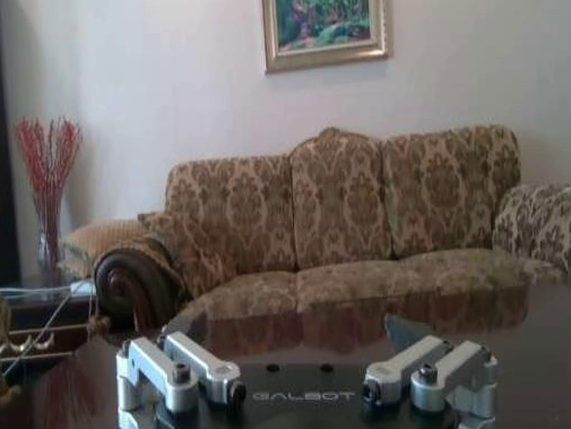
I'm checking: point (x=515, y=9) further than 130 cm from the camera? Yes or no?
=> yes
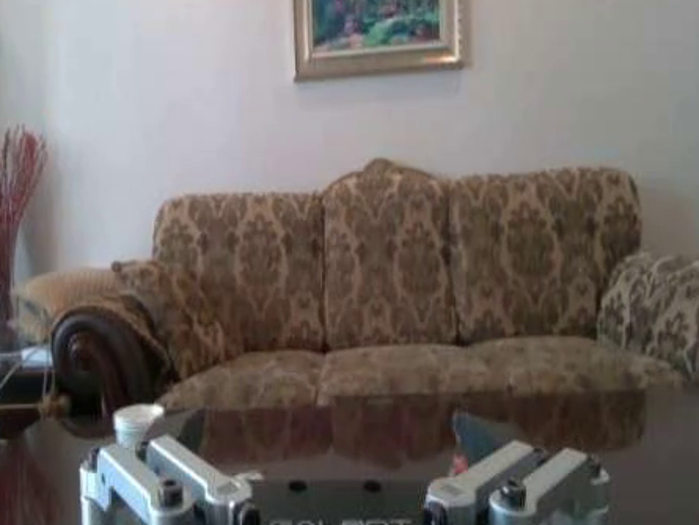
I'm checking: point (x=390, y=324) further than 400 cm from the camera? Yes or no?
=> no
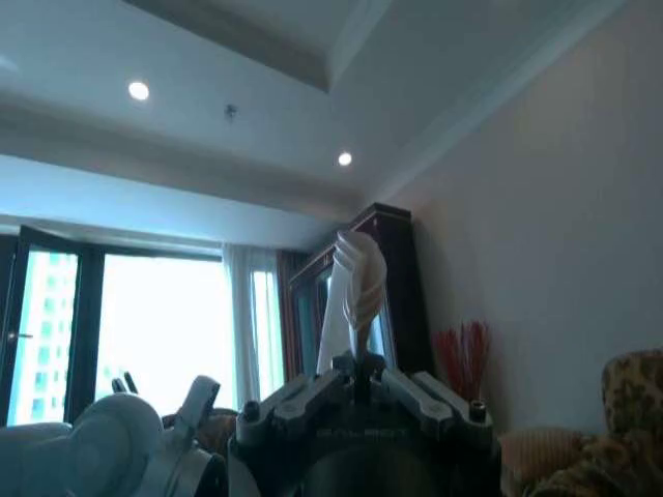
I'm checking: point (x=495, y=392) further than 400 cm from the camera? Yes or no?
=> no
